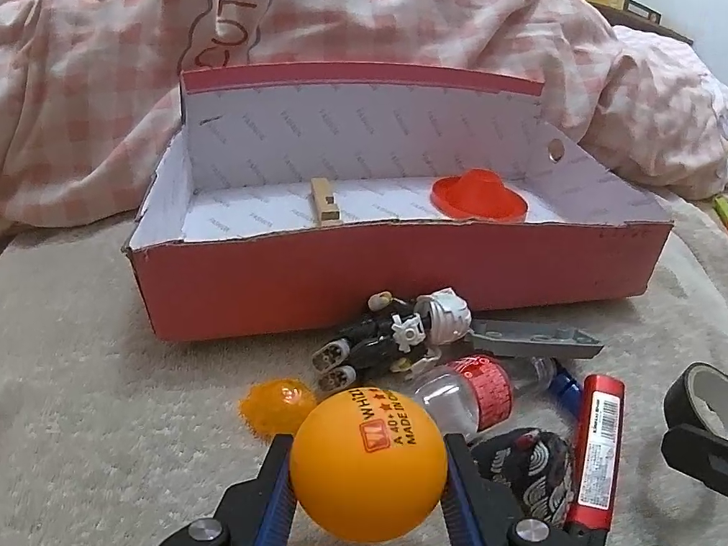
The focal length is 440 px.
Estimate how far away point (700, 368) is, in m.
0.149
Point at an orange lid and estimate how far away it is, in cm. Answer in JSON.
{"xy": [478, 194], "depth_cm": 28.1}
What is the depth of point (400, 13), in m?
0.270
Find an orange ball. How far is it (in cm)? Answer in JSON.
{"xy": [366, 460], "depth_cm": 9.1}
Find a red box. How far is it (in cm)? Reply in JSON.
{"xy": [231, 252], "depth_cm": 16.1}
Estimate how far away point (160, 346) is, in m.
0.193
